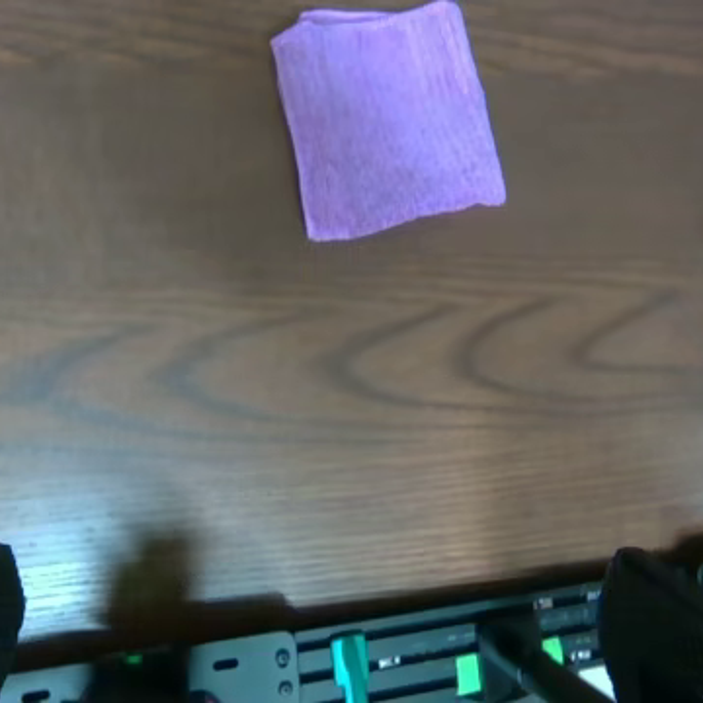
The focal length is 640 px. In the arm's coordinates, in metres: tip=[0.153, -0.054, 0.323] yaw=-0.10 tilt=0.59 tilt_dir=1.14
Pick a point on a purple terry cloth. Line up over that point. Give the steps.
Purple terry cloth: pixel (383, 96)
Spot straight below the gripper: (195, 452)
Error right in the image ≈ 0.123 m
Error up in the image ≈ 0.247 m
Image right, in the arm's axes = (cos(yaw), sin(yaw)) = (cos(-0.10), sin(-0.10)) = (0.995, -0.100)
Image up, in the arm's axes = (-sin(yaw), cos(yaw)) = (0.100, 0.995)
Move = error right × image right + error up × image up = 0.123 × (0.995, -0.100) + 0.247 × (0.100, 0.995) = (0.147, 0.233) m
New position = tip + move = (0.153, -0.054) + (0.147, 0.233) = (0.300, 0.179) m
Length of the move = √(0.147² + 0.233²) = 0.275 m
Already lined up (within 0.02 m)? 0.275 ≥ 0.02, so no
